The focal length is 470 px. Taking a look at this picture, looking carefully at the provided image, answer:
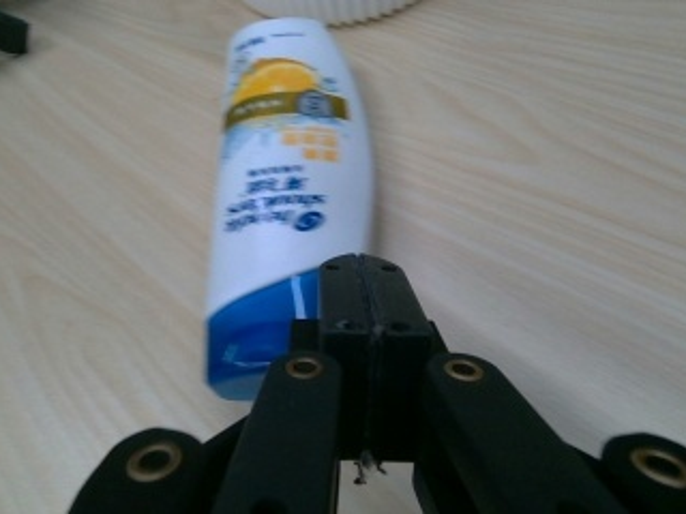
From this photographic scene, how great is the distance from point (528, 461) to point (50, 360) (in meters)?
0.18

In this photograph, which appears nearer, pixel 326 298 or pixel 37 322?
pixel 326 298

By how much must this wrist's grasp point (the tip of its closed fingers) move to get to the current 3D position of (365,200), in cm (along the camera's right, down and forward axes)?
(0.7, -2.6, 5.0)

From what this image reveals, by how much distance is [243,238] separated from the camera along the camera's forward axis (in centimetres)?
14.6

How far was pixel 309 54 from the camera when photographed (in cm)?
19.6

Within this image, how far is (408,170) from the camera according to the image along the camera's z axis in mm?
199

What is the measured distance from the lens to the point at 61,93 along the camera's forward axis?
0.899 ft

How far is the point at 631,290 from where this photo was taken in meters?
0.16

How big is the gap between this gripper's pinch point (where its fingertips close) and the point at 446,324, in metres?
0.06

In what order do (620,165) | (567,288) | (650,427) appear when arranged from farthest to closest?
1. (620,165)
2. (567,288)
3. (650,427)

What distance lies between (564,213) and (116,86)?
0.25 m

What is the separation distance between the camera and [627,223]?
170 mm

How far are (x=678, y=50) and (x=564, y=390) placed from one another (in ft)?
0.54

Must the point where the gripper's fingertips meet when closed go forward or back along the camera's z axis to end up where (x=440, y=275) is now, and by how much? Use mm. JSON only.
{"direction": "forward", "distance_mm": 58}

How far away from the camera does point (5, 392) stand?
17.0cm

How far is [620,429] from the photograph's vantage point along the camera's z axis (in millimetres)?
137

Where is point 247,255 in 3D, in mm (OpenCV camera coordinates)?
(-30, 0, 143)

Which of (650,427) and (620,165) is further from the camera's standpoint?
(620,165)

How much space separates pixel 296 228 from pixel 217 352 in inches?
1.75

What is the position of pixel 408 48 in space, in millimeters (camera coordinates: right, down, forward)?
(33, -107, 242)

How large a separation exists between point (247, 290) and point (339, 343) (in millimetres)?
67

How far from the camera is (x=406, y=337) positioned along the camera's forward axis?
7.4 cm

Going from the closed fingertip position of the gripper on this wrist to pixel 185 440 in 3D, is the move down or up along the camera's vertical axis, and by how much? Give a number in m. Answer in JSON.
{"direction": "down", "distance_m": 0.017}

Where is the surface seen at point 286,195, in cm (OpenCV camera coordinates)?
(-1.9, -2.0, 15.2)

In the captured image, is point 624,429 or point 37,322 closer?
point 624,429

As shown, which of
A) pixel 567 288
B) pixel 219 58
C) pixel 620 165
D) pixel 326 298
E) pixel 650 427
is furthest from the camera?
pixel 219 58

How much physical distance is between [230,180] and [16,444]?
0.12 m
